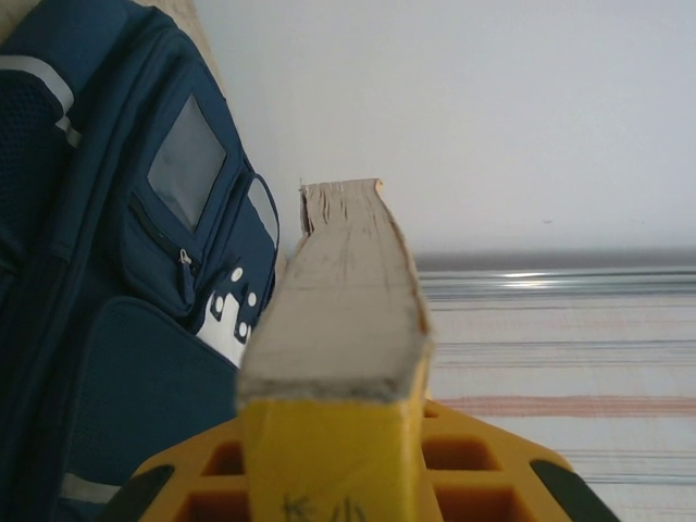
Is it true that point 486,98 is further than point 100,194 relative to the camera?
Yes

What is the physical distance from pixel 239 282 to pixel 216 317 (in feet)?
0.162

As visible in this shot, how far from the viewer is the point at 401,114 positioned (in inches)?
24.25

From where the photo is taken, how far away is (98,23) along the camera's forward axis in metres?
0.222

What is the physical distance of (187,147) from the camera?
11.98 inches

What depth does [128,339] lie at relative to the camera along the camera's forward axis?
0.240 m

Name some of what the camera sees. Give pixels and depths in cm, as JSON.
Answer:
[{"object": "bag", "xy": [99, 327], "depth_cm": 21.5}]

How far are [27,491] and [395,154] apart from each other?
2.000ft

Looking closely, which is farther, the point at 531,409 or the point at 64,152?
the point at 531,409

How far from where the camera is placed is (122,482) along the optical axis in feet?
0.708

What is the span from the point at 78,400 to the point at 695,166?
2.820 feet

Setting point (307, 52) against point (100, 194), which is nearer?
point (100, 194)

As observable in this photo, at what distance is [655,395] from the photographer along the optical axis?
731 millimetres

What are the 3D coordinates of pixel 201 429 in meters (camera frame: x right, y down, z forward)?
(-0.107, 0.129, 0.319)

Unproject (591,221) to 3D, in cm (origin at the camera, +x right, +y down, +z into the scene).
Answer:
(46.4, -6.9, 78.9)

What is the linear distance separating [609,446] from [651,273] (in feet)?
1.216

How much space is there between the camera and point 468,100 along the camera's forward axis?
1.941 feet

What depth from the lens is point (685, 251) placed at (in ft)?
2.793
